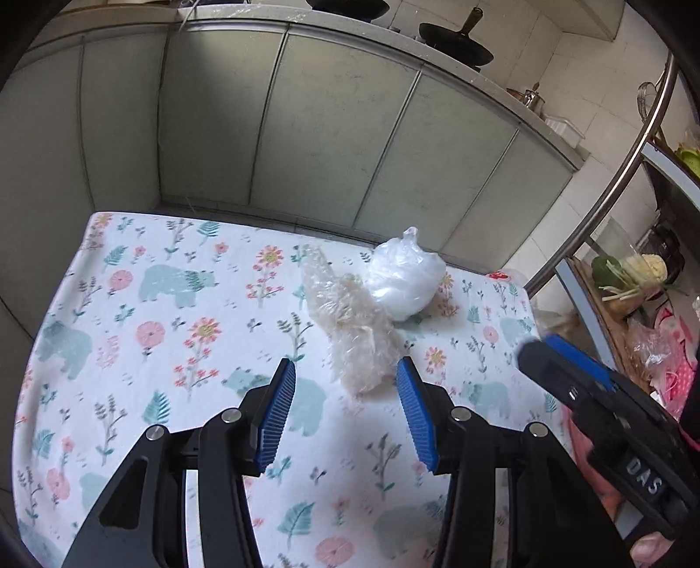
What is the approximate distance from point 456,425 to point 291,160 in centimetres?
88.2

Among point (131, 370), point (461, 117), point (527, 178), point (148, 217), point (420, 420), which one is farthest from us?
point (527, 178)

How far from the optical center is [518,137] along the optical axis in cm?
67.7

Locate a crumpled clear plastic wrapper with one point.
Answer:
[350,323]

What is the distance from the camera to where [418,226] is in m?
1.01

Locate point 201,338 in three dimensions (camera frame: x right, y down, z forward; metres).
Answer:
(-0.099, 0.028, 0.161)

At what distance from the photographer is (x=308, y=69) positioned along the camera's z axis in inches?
21.53

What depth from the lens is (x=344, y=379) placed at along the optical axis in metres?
0.17

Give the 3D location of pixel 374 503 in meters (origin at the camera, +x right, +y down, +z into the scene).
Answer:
(0.016, 0.126, 0.129)

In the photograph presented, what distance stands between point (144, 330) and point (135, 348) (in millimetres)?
14

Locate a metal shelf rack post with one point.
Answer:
(612,183)

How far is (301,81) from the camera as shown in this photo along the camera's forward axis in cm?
57.6

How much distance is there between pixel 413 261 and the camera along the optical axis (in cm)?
19.4

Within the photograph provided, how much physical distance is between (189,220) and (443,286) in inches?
10.04

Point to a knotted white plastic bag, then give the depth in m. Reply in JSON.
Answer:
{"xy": [405, 280], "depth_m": 0.196}

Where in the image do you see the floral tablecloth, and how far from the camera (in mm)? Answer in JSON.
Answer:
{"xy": [174, 332], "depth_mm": 156}

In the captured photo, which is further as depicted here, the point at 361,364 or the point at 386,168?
the point at 386,168

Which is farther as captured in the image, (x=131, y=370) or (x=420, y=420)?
(x=131, y=370)

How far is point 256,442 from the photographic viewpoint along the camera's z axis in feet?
0.22

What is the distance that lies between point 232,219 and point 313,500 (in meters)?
0.99

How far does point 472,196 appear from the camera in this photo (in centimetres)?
88.6
